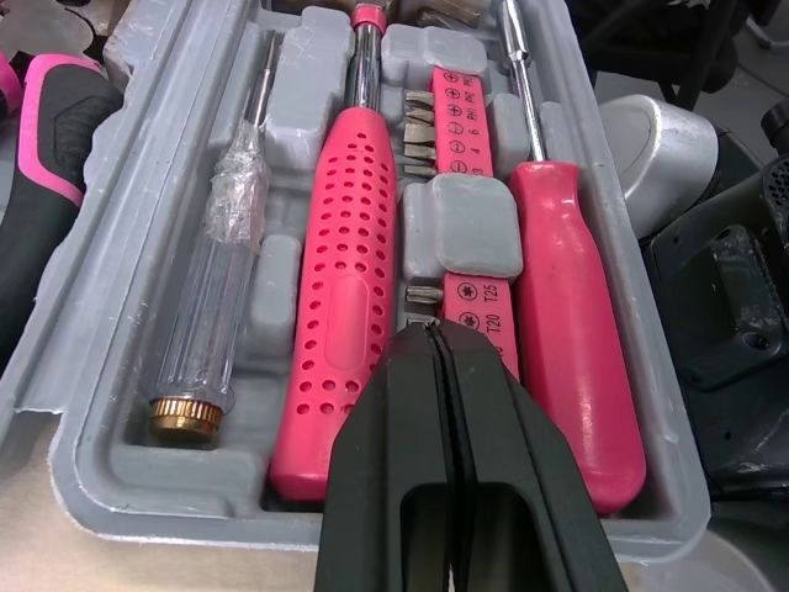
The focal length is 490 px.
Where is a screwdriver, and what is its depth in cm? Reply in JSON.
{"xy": [347, 296], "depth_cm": 9.9}
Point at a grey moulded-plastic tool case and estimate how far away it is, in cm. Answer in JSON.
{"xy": [185, 56], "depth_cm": 12.7}
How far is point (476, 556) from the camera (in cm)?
6.4
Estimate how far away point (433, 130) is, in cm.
13.6
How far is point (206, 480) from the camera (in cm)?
8.0
